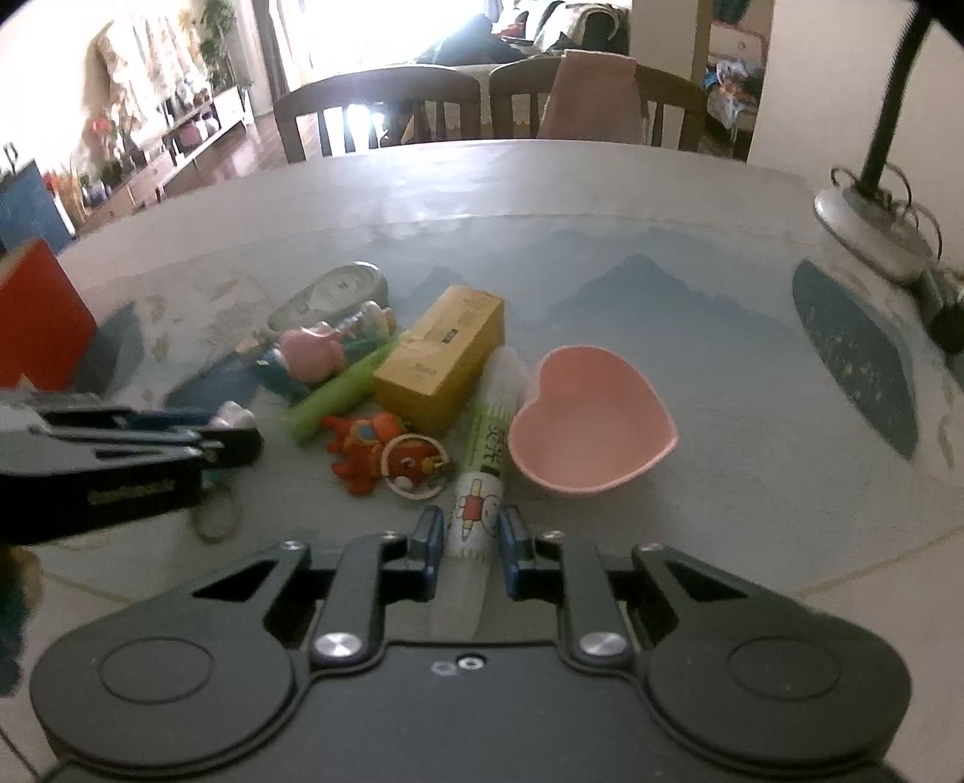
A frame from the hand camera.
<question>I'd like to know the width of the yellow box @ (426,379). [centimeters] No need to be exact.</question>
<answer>4 cm</answer>
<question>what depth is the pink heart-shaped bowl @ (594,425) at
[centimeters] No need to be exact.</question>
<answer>20 cm</answer>
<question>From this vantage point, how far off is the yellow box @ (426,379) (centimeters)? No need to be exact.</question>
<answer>19 cm</answer>
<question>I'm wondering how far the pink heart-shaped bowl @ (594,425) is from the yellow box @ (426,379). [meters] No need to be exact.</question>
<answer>0.08 m</answer>
